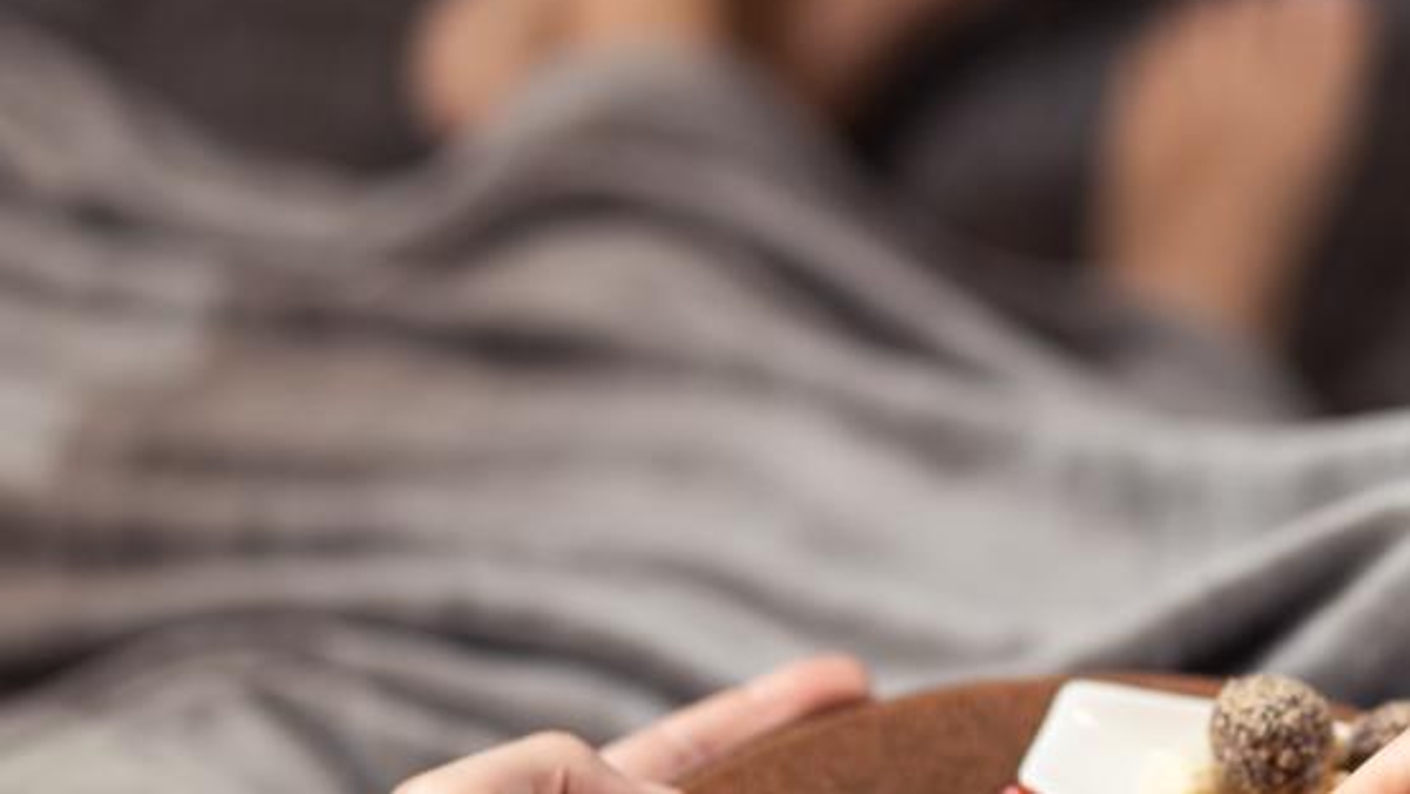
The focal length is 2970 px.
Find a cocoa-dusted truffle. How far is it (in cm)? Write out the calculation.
Location: (1271, 736)
Edges: (1225, 685), (1314, 782)
Size in pixels = sqrt((1314 - 1225)^2 + (782 - 685)^2) = 132 px
True size: about 3.3 cm
Depth = focal length * true size / size in pixels = 2970 * 3.3 / 132 = 74.2 cm
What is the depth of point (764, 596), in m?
1.026
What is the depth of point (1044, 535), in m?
1.059
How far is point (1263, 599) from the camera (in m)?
0.904
